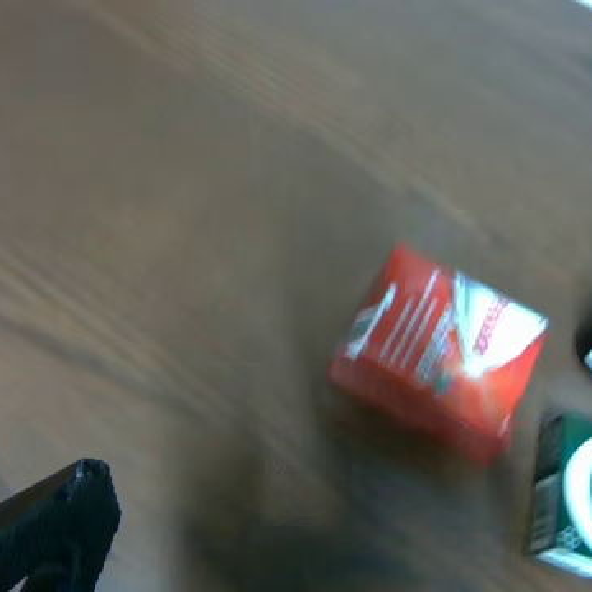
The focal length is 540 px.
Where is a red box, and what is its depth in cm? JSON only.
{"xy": [434, 360], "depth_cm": 23.2}
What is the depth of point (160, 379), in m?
0.235
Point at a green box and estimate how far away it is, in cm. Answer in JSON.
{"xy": [558, 545], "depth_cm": 21.6}
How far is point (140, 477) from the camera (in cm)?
21.3
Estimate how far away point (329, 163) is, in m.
0.325
